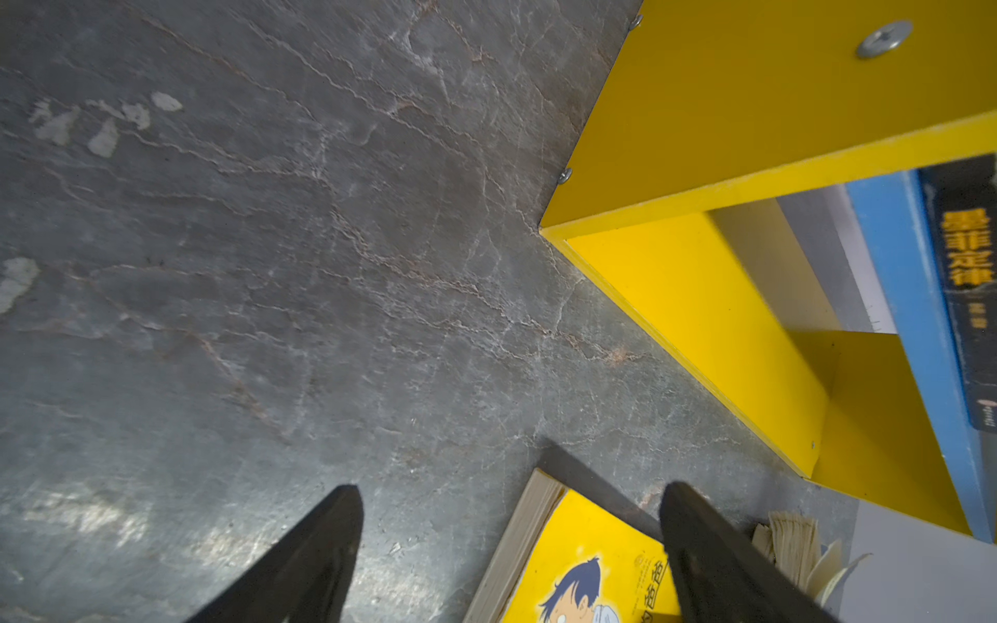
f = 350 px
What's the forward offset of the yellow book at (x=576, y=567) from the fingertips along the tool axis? 0.059 metres
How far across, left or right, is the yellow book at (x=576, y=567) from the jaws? Right: 0.044 metres
